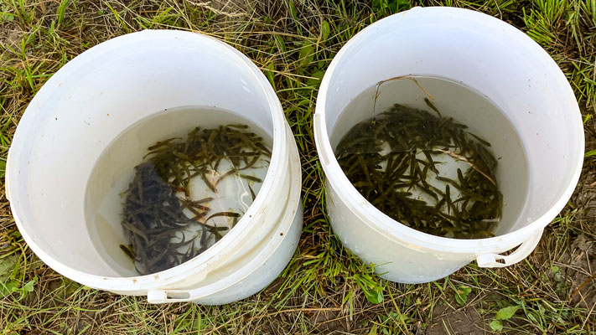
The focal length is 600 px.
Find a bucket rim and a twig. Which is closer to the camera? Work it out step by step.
Bucket rim: at (216, 248), depth ≈ 56.4 cm
Twig: at (469, 162), depth ≈ 81.0 cm
Depths: 56.4 < 81.0
Closer to the camera: bucket rim
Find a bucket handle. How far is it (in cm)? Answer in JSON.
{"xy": [512, 256], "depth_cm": 60.5}
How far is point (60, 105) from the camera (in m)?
0.661
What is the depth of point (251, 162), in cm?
81.8
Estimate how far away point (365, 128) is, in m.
0.814
